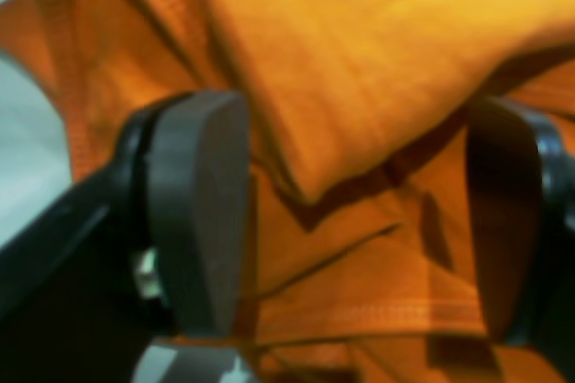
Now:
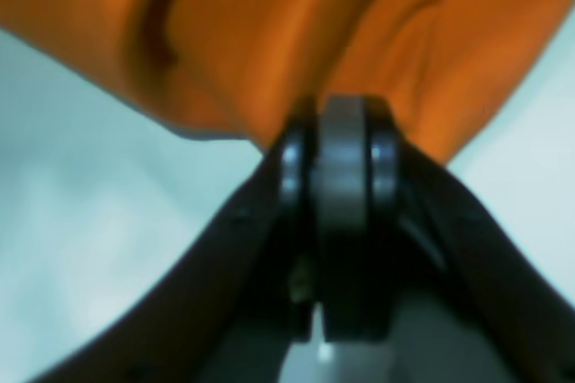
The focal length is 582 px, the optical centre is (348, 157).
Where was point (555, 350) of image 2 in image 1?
on the gripper
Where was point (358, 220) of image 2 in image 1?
moved
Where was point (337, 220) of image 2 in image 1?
moved
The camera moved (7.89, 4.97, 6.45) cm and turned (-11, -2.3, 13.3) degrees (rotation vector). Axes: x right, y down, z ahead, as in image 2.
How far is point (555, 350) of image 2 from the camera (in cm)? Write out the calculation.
Match in image 1: it moves with the camera, so can't triangulate
Depth by eye: about 6.1 cm
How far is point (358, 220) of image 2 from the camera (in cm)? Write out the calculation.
Match in image 1: it moved, so can't triangulate
Depth by eye: about 9.1 cm
